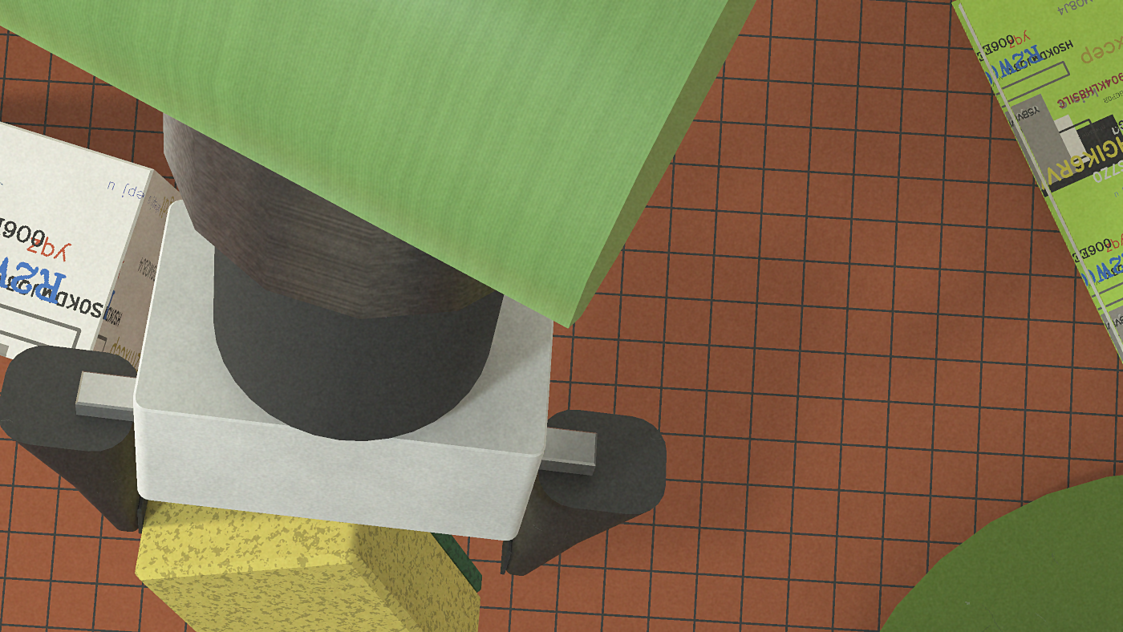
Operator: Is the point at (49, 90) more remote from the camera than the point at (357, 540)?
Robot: yes
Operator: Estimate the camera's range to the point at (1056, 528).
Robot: 68.3 cm
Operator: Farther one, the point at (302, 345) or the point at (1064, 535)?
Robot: the point at (1064, 535)
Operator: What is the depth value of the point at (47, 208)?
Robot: 62.7 cm
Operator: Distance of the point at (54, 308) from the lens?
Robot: 62.3 cm
